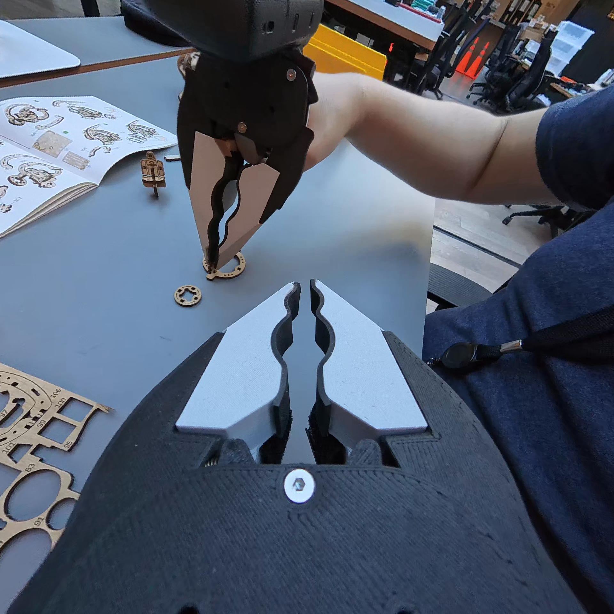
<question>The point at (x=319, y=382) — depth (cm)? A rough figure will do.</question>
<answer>8</answer>
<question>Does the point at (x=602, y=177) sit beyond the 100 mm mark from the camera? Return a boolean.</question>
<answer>true</answer>
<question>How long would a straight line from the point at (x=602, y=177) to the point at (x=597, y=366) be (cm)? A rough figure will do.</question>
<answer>20</answer>
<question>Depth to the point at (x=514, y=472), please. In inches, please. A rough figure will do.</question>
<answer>7</answer>
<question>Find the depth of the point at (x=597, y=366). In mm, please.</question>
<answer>171</answer>
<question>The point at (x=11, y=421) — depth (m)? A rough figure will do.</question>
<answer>0.15</answer>
